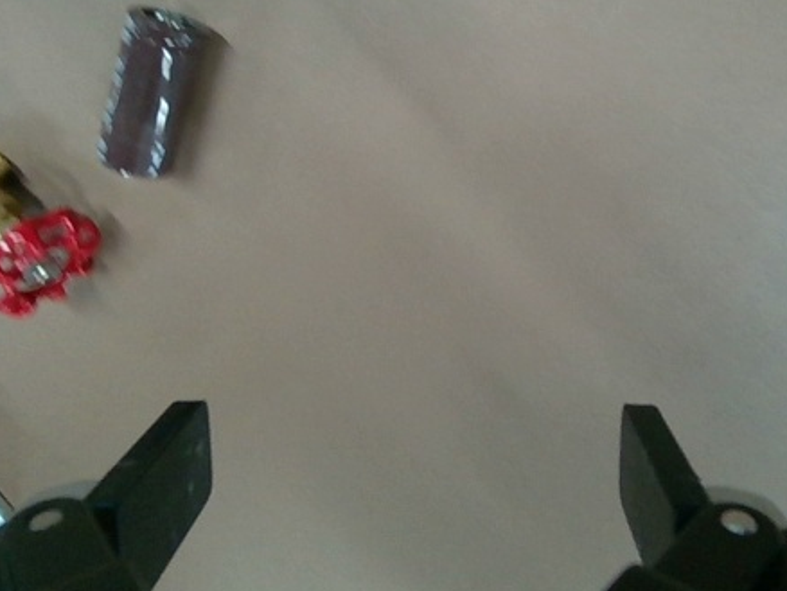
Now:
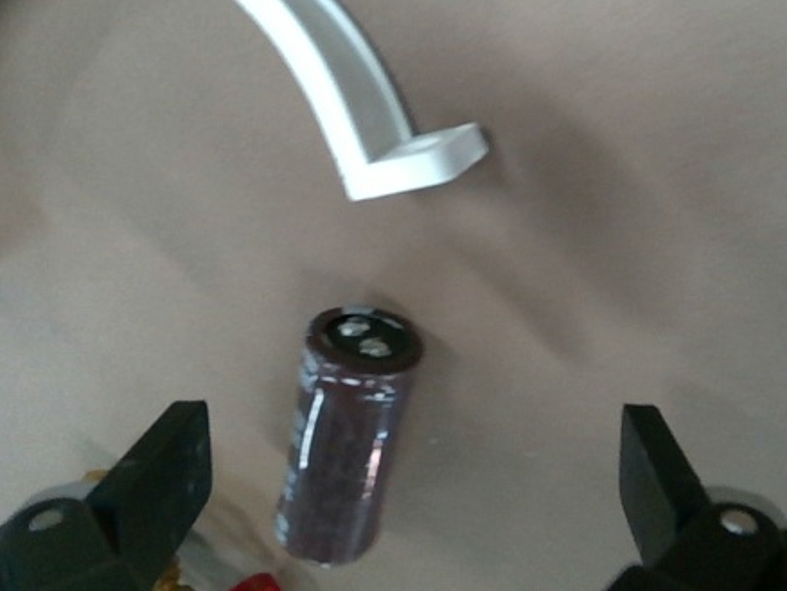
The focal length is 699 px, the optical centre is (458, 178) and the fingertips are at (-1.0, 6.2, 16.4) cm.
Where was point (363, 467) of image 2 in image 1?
[160, 96]
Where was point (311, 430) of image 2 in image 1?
[126, 68]
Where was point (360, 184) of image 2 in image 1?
out of view
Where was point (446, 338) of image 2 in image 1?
[229, 36]
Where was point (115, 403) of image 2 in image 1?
out of view
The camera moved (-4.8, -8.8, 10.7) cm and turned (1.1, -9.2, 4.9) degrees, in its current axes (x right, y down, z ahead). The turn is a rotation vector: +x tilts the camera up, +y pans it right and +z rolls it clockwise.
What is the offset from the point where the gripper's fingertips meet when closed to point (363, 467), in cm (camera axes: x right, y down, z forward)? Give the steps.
Match in image 1: (160, 96)
Lens distortion: small
With the camera's turn undone = (160, 96) rotated by (-1.1, 9.2, -4.9) degrees = (281, 133)
Parallax in y = 133 − 467 = -334 px
Pixels from centre = 133 − 178 = -45 px
Depth = (focal length × move down − pixels from centre × move ahead) / parallax = (699 × (-8.8) − (-45) × 10.7) / (-334) = (-6151.2 − (-481.5)) / (-334) = -5669.7 / (-334) = 17.0 cm
Right of the camera = (x − centre x) × depth / focal length = (363 − 458) × 17.0 / 699 = -2.3 cm
Down from the camera = (y − centre y) × depth / focal length = (467 − 178) × 17.0 / 699 = 7.0 cm
Offset = (right, down, depth) − fingertips = (-2.3, 7.0, 17.0) − (-1.0, 6.2, 16.4) = (-1.3, 0.8, 0.6) cm
If I closed now, would that point be between the fingertips? yes
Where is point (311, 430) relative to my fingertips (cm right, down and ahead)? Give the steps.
Match in image 1: (126, 68)
Lens distortion: small
With the camera's turn undone = (126, 68) rotated by (-1.1, 9.2, -4.9) degrees = (248, 110)
Parallax in y = 110 − 430 = -320 px
Pixels from centre = 110 − 178 = -68 px
Depth = (focal length × move down − pixels from centre × move ahead) / parallax = (699 × (-8.8) − (-68) × 10.7) / (-320) = (-6151.2 − (-727.6)) / (-320) = -5423.6 / (-320) = 16.9 cm
Right of the camera = (x − centre x) × depth / focal length = (311 − 458) × 16.9 / 699 = -3.6 cm
Down from the camera = (y − centre y) × depth / focal length = (430 − 178) × 16.9 / 699 = 6.1 cm
Offset = (right, down, depth) − fingertips = (-3.6, 6.1, 16.9) − (-1.0, 6.2, 16.4) = (-2.6, -0.1, 0.5) cm
If I closed now, would that point be between the fingertips? maybe
